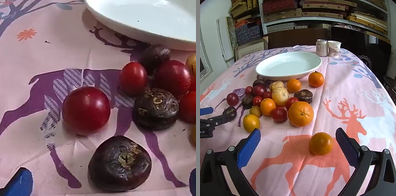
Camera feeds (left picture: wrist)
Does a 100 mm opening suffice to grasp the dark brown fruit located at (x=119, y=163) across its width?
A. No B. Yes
B
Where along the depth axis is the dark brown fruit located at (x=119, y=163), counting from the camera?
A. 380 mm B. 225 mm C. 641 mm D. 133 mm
D
